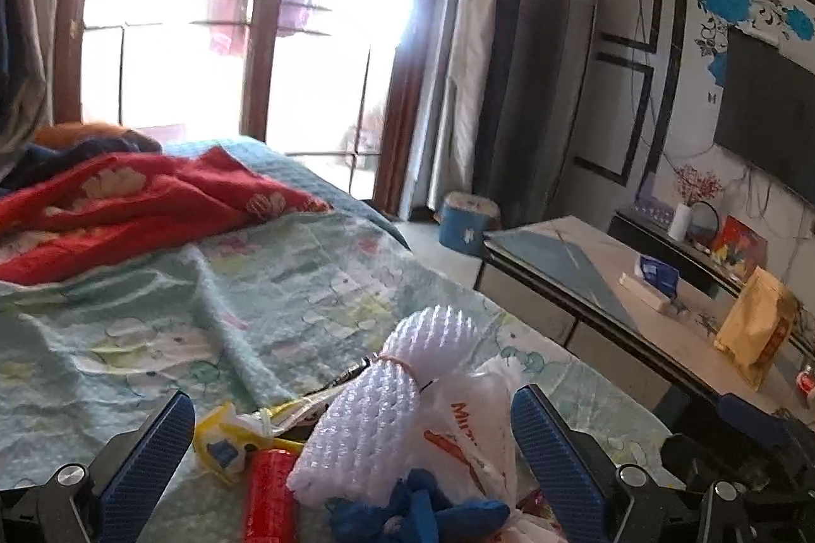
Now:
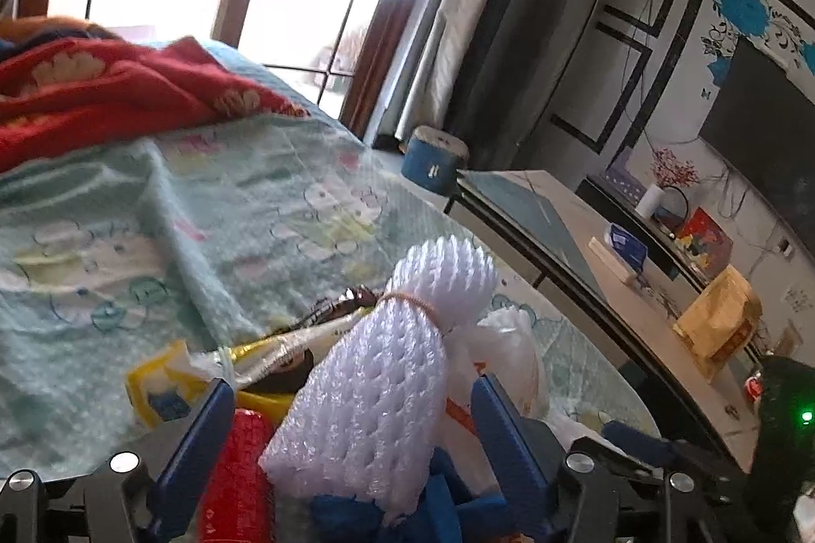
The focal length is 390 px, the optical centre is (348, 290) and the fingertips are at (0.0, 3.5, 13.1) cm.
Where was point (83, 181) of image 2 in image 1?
[141, 285]
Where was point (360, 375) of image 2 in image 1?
[348, 413]
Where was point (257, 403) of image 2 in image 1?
[288, 446]
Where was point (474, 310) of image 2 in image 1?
[450, 362]
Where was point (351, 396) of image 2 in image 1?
[343, 430]
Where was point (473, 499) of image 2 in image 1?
[452, 507]
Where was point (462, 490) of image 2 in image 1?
[443, 500]
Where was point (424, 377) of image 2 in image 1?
[394, 412]
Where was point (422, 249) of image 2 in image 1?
[409, 320]
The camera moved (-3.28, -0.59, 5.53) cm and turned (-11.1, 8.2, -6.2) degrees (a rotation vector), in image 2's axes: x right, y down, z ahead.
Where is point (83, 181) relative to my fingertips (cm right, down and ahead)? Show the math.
Same point in image 1: (141, 285)
Lens distortion: too large to triangulate
Depth by eye ≈ 24.4 cm
Right of the camera ≈ -20.7 cm
Down from the camera ≈ -8.5 cm
Offset = (right, down, depth) − fingertips = (-20.7, -8.5, 24.4) − (0.0, 3.5, 13.1) = (-20.7, -12.0, 11.3) cm
Would the fingertips close on that exact spot? no
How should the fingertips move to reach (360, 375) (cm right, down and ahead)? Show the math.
Same point in image 1: (348, 413)
Lens distortion: small
Corrected for the turn = (348, 413) rotated by (11.1, -8.2, 6.2) degrees = (284, 331)
Shift in x = 284 − 360 = -76 px
Pixels from centre = 284 − 348 = -64 px
Depth = (focal length × move right − pixels from centre × move ahead) ÷ shift = (390 × (-3.28) − (-64) × 5.53) ÷ (-76) = (-1279.2 − (-353.92)) ÷ (-76) = -925.28 ÷ (-76) = 12.2 cm
Right of the camera = (x − centre x) × depth ÷ focal length = (360 − 348) × 12.2 ÷ 390 = 0.4 cm
Down from the camera = (y − centre y) × depth ÷ focal length = (375 − 290) × 12.2 ÷ 390 = 2.7 cm
Offset = (right, down, depth) − fingertips = (0.4, 2.7, 12.2) − (0.0, 3.5, 13.1) = (0.4, -0.8, -0.9) cm
Would the fingertips close on that exact spot? yes
